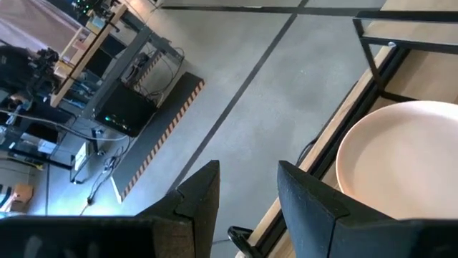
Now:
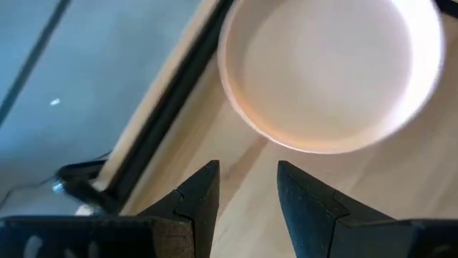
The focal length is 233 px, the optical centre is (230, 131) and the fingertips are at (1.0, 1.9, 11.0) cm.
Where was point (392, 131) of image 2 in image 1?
out of view
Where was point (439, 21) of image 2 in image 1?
out of view
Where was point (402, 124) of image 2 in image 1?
out of view
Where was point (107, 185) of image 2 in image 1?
[256, 243]
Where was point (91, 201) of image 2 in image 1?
[245, 251]
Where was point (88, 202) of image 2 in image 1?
[243, 251]
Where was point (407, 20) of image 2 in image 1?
out of view
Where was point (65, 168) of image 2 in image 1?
[232, 227]
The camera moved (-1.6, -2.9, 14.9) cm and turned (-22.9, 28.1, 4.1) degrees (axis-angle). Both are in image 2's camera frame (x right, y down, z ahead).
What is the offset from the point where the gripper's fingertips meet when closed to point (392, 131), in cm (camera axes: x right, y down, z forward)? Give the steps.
In image 1: out of view, so can't triangulate
Depth: about 19.3 cm
Right of the camera: about 13.6 cm
Down from the camera: about 0.0 cm
Offset = (right, down, depth) - fingertips = (13.6, 0.0, 19.3) - (1.0, 1.9, 11.0) = (12.6, -1.9, 8.3) cm
Between the fingers? no
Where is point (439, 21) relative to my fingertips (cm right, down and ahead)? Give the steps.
In image 1: out of view, so can't triangulate
Depth: about 19.0 cm
Right of the camera: about 17.3 cm
Down from the camera: about -9.0 cm
Offset = (right, down, depth) - fingertips = (17.3, -9.0, 19.0) - (1.0, 1.9, 11.0) = (16.3, -10.9, 8.0) cm
Between the fingers? no
